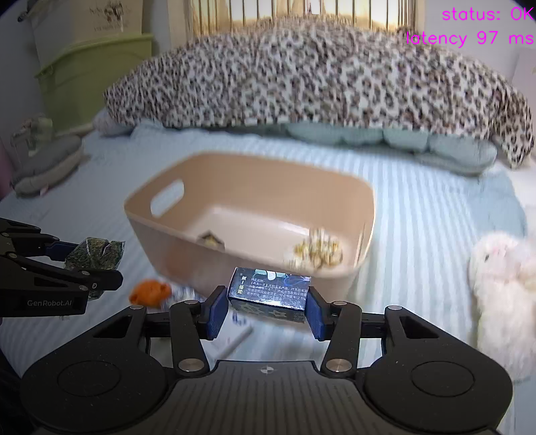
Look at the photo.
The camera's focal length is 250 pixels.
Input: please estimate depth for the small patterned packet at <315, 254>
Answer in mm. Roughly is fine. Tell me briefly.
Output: The camera is 347mm from the small patterned packet at <315, 254>.
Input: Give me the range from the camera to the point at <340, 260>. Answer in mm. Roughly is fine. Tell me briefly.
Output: The camera is 353mm from the point at <340, 260>.
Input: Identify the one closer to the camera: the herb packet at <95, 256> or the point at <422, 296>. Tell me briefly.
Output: The herb packet at <95, 256> is nearer.
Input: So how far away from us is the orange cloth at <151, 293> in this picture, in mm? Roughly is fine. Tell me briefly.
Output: Roughly 287mm.
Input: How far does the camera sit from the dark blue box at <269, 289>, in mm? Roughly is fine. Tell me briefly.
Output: I'd estimate 131mm.
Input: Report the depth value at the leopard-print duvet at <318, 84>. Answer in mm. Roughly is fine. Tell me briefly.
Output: 557mm from the camera.
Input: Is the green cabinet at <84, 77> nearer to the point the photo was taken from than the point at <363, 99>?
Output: no
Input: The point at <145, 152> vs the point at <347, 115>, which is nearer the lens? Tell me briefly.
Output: It's the point at <347, 115>.
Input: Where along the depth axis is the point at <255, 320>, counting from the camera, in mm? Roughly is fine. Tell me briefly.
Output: It's 285mm away.
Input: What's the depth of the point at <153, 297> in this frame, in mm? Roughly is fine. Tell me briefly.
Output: The depth is 284mm.
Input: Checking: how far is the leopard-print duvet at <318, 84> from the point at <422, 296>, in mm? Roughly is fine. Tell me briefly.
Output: Just about 553mm.
